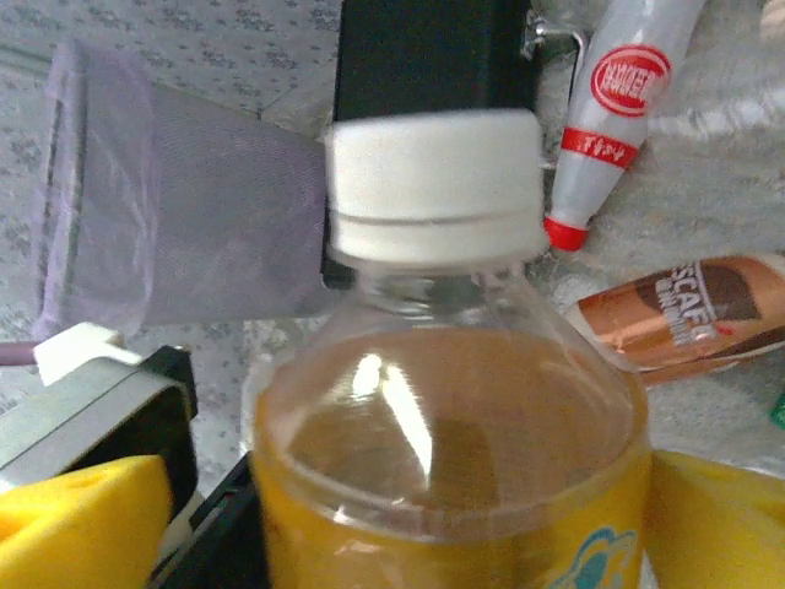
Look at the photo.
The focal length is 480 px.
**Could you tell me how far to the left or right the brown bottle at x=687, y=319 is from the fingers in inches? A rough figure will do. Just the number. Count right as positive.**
6

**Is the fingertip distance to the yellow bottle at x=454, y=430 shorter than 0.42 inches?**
no

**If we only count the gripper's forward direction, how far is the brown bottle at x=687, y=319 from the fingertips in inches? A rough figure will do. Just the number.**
5

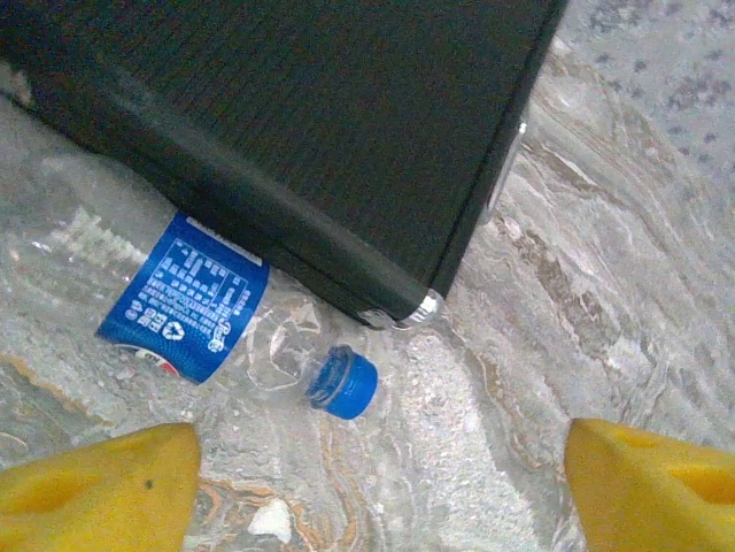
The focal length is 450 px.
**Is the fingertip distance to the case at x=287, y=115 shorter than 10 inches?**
yes

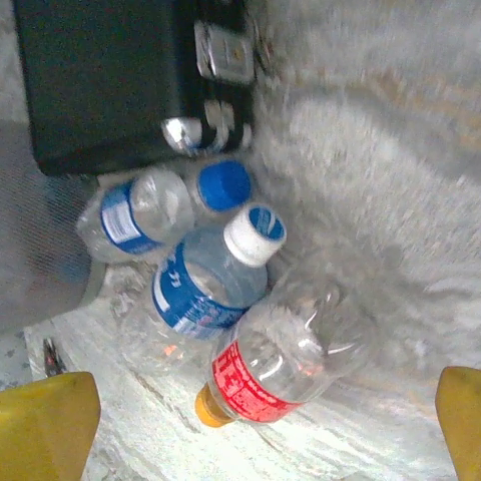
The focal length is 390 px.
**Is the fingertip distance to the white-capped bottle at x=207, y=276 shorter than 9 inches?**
yes

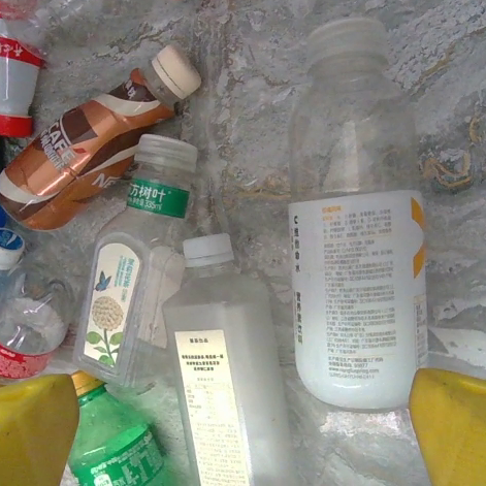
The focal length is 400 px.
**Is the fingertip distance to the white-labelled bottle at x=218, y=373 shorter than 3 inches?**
no

